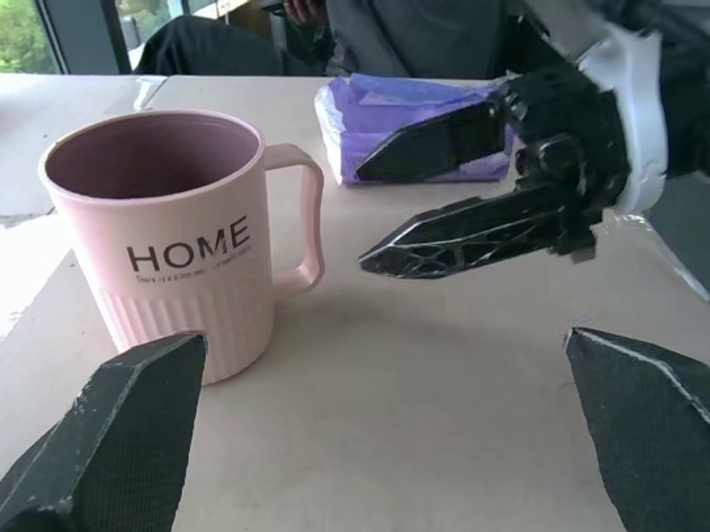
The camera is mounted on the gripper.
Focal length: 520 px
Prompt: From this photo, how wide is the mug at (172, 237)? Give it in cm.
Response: 10.1

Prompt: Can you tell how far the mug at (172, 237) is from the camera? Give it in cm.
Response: 17.2

